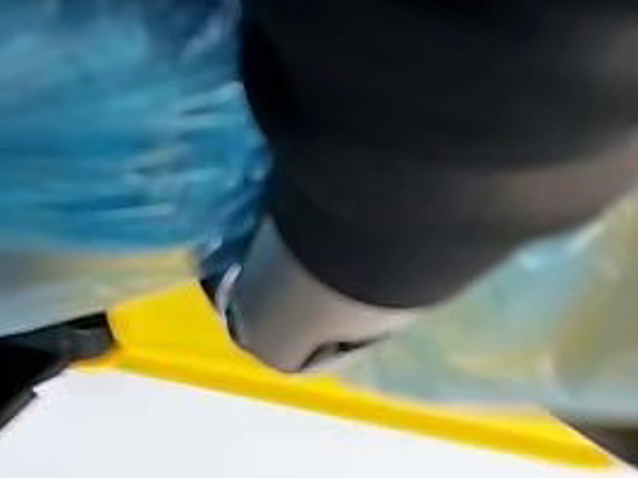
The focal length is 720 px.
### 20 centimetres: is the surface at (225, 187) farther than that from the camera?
no

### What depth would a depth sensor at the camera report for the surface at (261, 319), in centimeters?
11.2 centimetres

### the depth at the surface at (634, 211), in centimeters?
14.8 centimetres

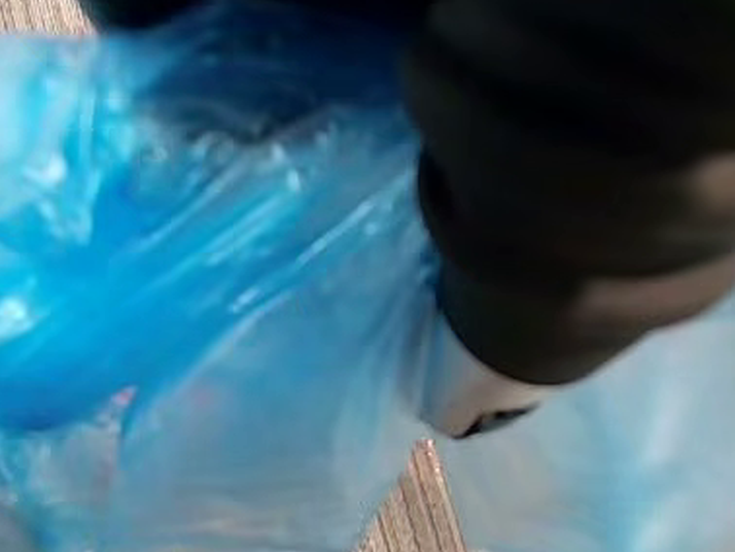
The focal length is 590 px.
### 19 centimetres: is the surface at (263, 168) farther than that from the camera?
no

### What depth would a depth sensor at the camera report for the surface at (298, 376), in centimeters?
10.1 centimetres

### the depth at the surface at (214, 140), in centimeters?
9.4 centimetres

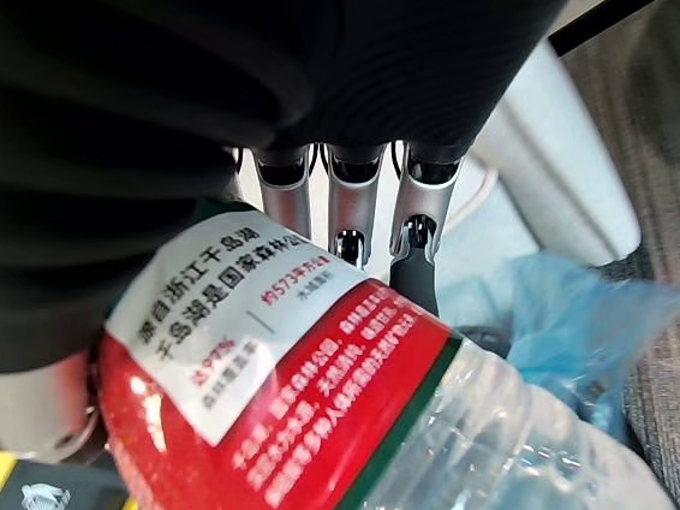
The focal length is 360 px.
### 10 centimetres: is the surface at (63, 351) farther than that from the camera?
no

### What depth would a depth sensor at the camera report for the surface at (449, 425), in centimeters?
6.0 centimetres

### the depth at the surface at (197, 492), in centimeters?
5.7 centimetres

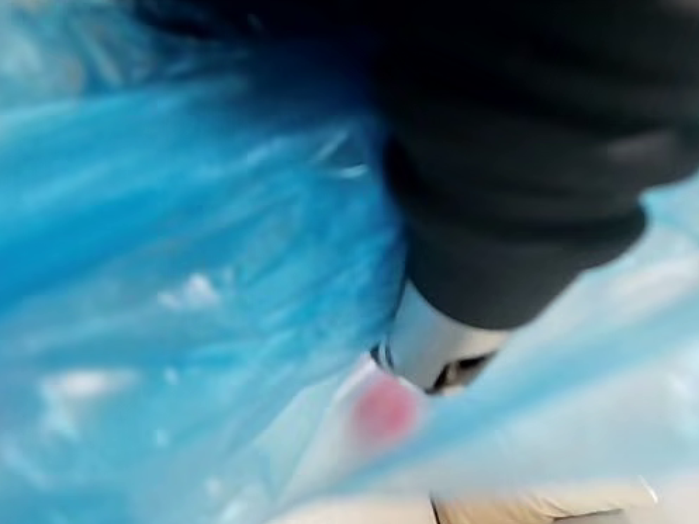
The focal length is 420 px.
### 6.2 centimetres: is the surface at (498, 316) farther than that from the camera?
yes

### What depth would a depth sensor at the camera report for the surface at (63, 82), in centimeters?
9.8 centimetres

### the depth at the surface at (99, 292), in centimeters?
11.1 centimetres

